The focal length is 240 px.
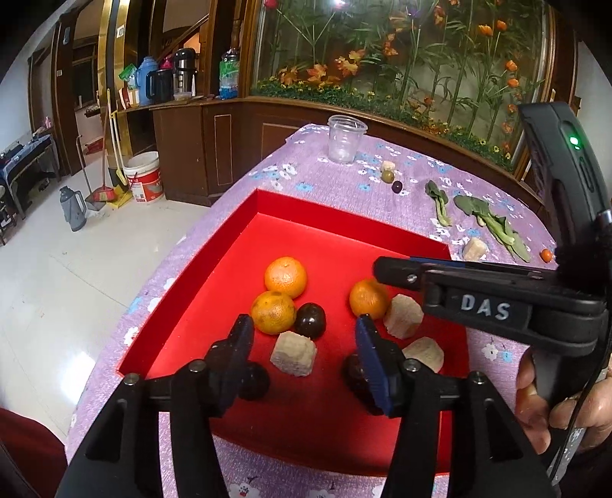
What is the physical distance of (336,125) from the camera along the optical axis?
380 mm

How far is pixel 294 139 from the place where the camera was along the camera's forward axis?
1.619 ft

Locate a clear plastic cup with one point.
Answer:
(346, 140)

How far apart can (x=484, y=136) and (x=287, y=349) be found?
162.2 centimetres

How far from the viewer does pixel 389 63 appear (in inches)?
34.52

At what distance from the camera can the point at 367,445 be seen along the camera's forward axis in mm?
119

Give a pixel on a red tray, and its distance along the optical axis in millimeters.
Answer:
(344, 226), 261 millimeters

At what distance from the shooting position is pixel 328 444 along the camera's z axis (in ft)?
0.390

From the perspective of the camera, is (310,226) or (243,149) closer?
(310,226)

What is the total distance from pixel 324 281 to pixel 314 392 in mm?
104

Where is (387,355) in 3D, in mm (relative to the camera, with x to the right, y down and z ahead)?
(32, 38, 82)

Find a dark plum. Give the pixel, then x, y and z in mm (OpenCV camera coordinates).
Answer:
(310, 326), at (4, 49, 164)

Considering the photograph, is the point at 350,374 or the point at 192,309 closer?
the point at 350,374

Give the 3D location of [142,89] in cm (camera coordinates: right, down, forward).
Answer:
(-102.9, -106.8, 92.2)

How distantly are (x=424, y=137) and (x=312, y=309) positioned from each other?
1297 mm

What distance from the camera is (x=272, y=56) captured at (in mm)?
978

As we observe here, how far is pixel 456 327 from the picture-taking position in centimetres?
17.0

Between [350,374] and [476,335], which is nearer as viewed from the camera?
[350,374]

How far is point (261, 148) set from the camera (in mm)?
1319

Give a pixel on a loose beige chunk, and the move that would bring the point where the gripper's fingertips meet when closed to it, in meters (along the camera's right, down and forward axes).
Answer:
(474, 249), offset (0.234, -0.046, 0.132)

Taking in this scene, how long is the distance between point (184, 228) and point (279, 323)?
1411 millimetres
